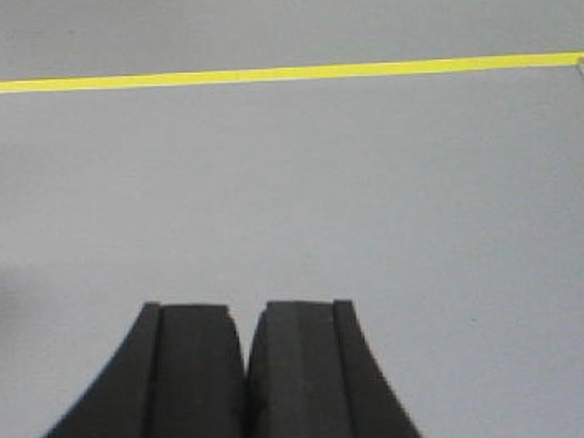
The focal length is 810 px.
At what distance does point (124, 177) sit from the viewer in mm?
1573

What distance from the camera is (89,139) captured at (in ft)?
5.499

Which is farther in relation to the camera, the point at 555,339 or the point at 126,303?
the point at 126,303

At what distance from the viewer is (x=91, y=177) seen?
1579 millimetres

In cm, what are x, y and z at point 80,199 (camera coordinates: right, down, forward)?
(-40.1, -3.7, 153.1)

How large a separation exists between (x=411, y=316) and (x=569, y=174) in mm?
454

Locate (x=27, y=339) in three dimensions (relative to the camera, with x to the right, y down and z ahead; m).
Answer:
(-0.411, 0.187, 1.274)

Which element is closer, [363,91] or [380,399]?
[380,399]

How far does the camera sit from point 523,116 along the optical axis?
164.3 cm

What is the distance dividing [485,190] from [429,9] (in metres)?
0.714

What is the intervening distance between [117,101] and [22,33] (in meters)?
0.479

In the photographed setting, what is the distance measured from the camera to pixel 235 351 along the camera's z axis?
5.29 inches

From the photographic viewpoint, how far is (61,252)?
4.651 ft

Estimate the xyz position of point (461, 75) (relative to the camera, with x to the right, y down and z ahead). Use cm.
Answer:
(36.6, -31.2, 177.3)

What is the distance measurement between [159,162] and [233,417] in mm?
1513

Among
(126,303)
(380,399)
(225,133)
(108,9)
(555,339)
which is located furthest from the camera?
(108,9)

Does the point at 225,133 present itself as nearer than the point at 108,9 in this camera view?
Yes

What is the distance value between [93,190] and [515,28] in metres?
1.050

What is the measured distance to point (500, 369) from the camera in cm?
118.3

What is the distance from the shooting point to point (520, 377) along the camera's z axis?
117.1 cm

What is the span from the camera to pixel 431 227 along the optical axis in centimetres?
141.2

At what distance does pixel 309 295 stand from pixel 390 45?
0.844 m

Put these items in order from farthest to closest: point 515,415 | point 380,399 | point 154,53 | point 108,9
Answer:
point 108,9 > point 154,53 > point 515,415 > point 380,399
